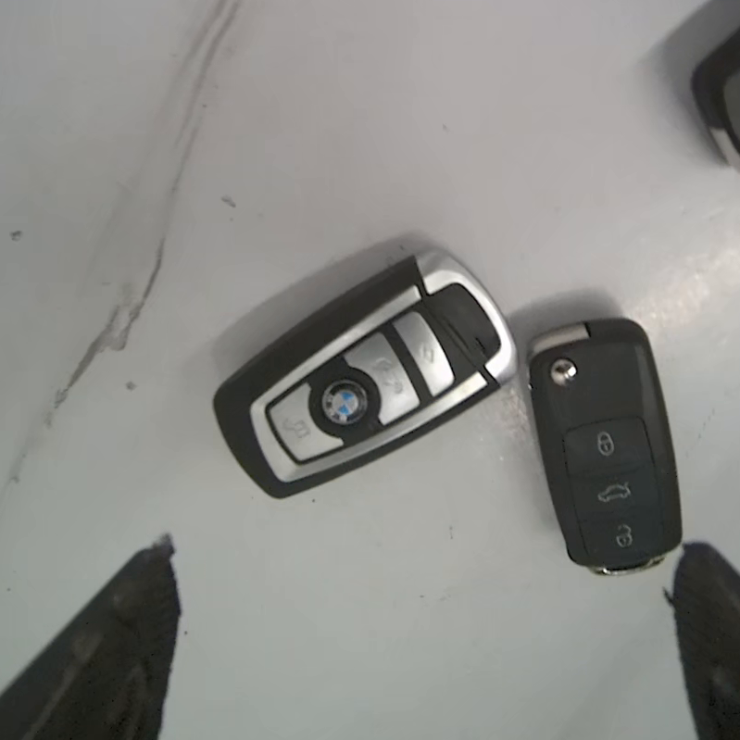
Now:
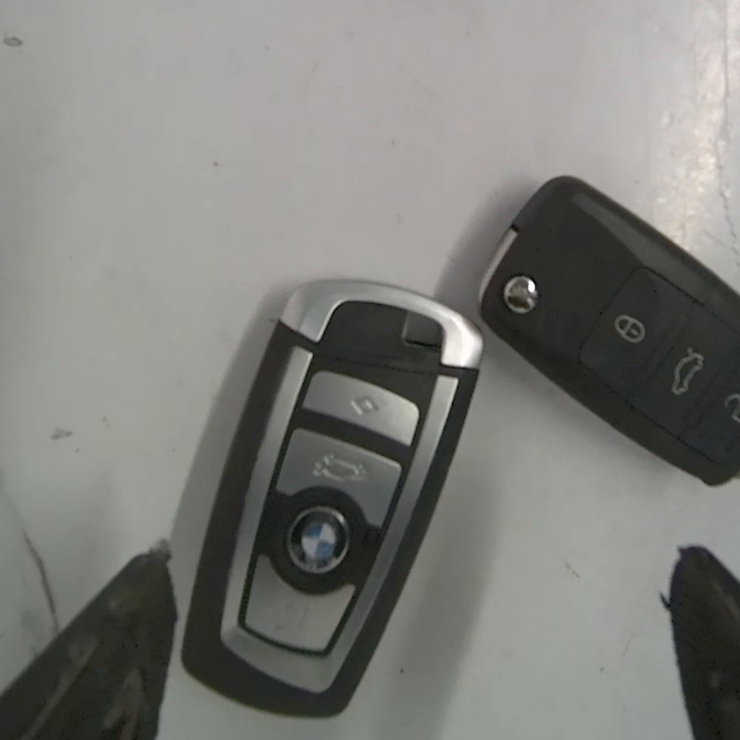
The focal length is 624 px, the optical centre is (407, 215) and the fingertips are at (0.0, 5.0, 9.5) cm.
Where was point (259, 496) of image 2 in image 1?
[331, 351]
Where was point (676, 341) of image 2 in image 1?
[623, 472]
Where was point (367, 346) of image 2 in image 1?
[452, 320]
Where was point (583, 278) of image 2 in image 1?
[603, 394]
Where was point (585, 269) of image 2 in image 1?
[609, 391]
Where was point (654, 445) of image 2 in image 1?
[560, 511]
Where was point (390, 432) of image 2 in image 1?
[428, 380]
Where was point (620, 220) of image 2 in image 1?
[650, 380]
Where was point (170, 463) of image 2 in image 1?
[282, 269]
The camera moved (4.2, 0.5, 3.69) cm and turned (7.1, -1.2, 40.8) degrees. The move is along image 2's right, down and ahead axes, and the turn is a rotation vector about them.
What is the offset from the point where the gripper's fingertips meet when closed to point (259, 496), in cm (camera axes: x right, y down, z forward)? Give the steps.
In image 1: (331, 351)
Lens distortion: small
With the camera's turn undone = (331, 351) rotated by (-7.1, 1.2, -40.8) degrees = (479, 441)
Parallax in x = 479 - 259 = 220 px
Pixels from centre = 479 - 407 = 72 px
Depth = (focal length * move right - pixels from centre * move ahead) / parallax = (624 * 4.2 - 72 * 3.69) / 220 = (2620.8 - 265.68) / 220 = 2355.12 / 220 = 10.7 cm
Right of the camera: about -2.5 cm
Down from the camera: about 4.5 cm
From the fingertips = (right, down, depth) - fingertips = (-2.5, 4.5, 10.7) - (0.0, 5.0, 9.5) = (-2.5, -0.5, 1.2) cm
Between the fingers? maybe
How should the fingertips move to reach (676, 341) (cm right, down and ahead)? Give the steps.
In image 1: (623, 472)
Lens distortion: small, but non-square pixels can throw off triangulation
Depth: about 11.7 cm
Right of the camera: about 5.0 cm
Down from the camera: about 2.2 cm
From the fingertips = (right, down, depth) - fingertips = (5.0, 2.2, 11.7) - (0.0, 5.0, 9.5) = (5.0, -2.8, 2.2) cm
Between the fingers? no
